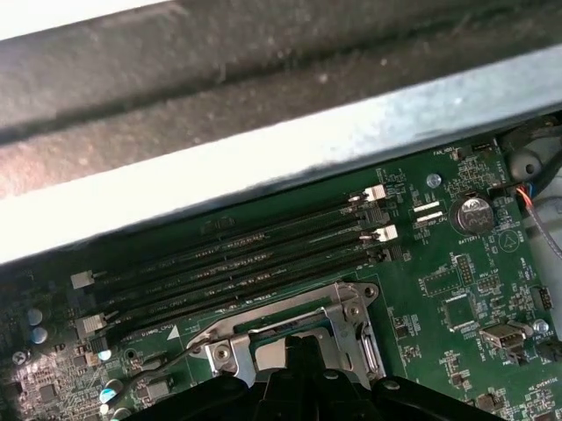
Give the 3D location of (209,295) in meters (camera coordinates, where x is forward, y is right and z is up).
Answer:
(0.176, -0.036, -0.041)

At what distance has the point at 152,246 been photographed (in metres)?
0.176

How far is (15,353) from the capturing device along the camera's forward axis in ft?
0.553

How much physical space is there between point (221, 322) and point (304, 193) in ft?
0.258

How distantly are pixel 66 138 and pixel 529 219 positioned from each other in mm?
250

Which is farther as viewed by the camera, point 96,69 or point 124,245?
point 124,245

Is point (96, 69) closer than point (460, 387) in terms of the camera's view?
Yes

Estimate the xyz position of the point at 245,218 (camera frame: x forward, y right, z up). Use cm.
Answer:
(18.0, -1.9, -0.2)

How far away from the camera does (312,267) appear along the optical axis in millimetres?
179

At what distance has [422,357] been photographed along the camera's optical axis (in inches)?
7.28

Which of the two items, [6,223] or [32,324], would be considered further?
[32,324]

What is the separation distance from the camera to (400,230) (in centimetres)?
18.6

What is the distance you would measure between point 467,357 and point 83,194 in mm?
212

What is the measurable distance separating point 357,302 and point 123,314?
0.117 meters

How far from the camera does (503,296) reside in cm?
19.0

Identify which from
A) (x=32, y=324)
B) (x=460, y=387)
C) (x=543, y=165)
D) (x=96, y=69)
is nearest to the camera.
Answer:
(x=96, y=69)

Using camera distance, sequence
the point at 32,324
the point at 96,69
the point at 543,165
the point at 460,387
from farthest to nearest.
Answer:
the point at 543,165
the point at 460,387
the point at 32,324
the point at 96,69

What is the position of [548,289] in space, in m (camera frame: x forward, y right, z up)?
(0.204, 0.159, -0.045)

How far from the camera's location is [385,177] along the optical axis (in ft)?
0.614

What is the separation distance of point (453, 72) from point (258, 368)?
16.4 centimetres

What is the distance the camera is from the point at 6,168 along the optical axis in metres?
0.030

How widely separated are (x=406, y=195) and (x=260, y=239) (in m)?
0.082

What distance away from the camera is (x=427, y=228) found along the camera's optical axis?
18.8 cm
